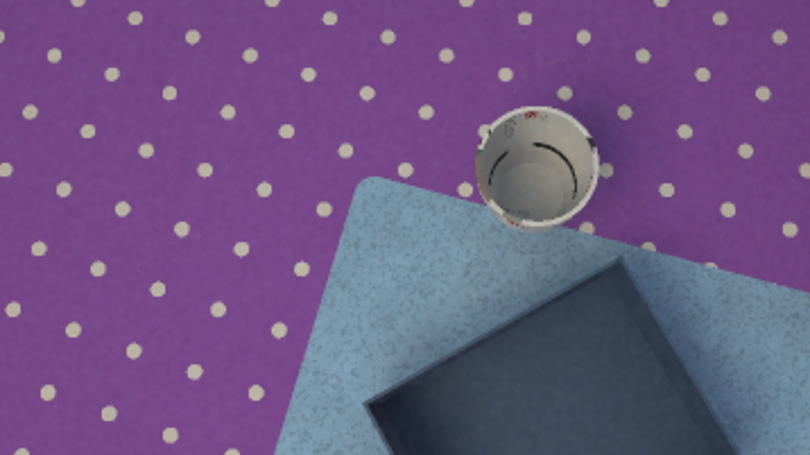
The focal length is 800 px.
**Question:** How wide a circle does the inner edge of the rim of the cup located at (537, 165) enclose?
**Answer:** 60 mm.

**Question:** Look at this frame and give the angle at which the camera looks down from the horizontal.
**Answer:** 77 deg.

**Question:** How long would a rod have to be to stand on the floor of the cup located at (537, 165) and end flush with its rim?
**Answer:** 62 mm.

